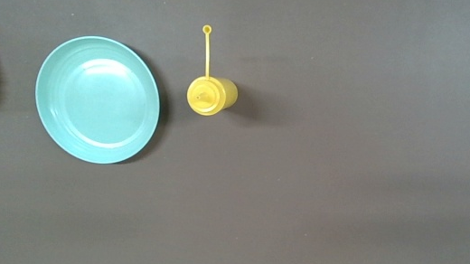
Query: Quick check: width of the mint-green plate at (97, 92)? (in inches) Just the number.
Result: 7.8
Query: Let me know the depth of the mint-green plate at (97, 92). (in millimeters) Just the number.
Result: 566
